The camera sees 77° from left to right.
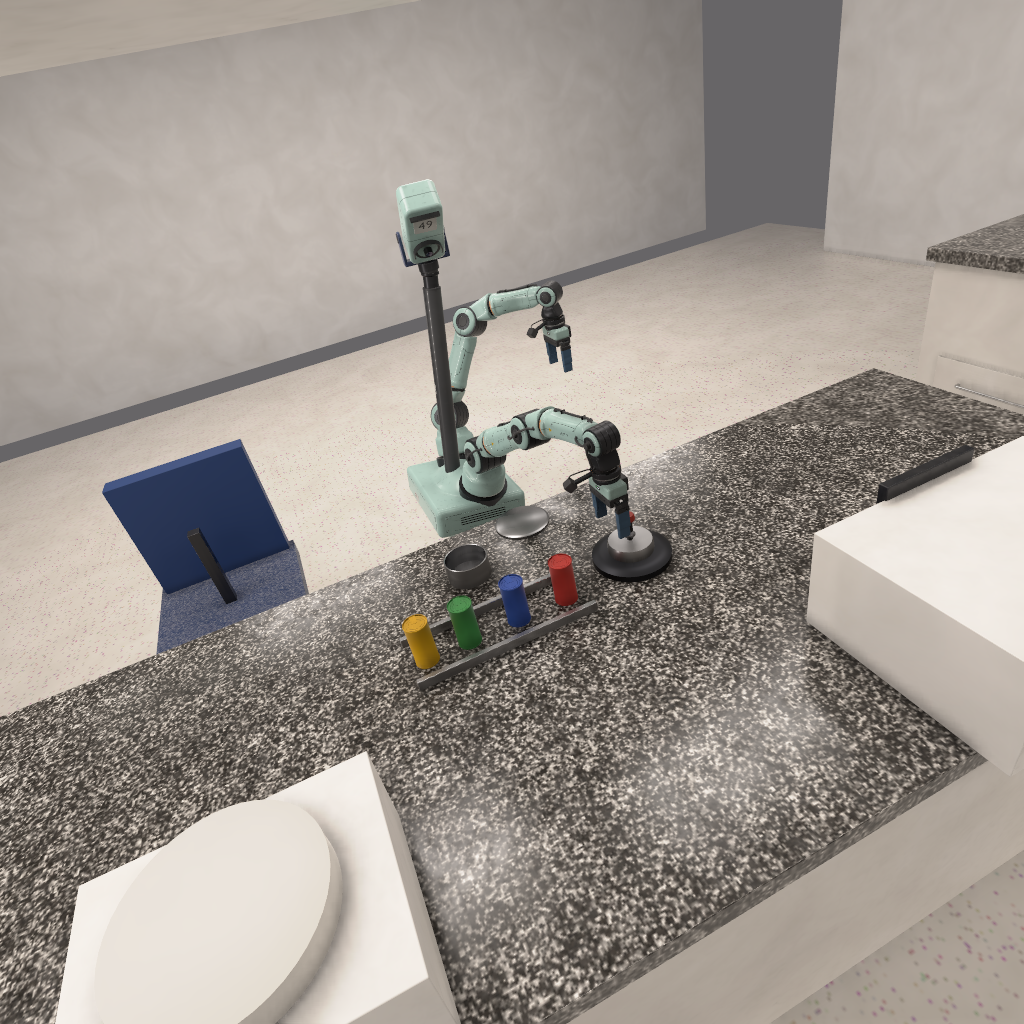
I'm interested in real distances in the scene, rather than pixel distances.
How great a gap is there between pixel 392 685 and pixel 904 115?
629.5cm

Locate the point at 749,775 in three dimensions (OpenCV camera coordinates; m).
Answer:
(0.383, 0.425, 1.027)

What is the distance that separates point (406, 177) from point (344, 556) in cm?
471.4

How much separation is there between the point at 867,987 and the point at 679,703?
39.48 inches

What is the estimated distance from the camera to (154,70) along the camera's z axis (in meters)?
5.33

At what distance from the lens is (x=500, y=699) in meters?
1.25

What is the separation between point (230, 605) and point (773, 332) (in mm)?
4337

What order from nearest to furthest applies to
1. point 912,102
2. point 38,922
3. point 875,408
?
point 38,922, point 875,408, point 912,102

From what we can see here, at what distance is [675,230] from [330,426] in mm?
5313

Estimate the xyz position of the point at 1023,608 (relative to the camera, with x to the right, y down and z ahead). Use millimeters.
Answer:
(746, 141, 928)

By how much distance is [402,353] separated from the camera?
20.246ft

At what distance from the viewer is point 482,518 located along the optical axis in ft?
6.63

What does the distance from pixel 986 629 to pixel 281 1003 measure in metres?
1.02

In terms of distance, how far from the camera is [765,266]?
631.2 centimetres

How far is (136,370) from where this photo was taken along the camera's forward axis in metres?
6.27

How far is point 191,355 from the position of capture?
640.3 cm

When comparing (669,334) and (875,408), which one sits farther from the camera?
(669,334)

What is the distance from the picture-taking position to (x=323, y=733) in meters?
1.26

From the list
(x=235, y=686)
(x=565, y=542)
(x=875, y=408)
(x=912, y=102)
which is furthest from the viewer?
(x=912, y=102)

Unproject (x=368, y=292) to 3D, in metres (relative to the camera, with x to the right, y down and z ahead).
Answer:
(-1.533, -2.344, 6.796)

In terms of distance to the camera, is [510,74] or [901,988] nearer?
[901,988]

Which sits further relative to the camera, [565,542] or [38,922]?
[565,542]

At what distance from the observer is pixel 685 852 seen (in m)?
0.95
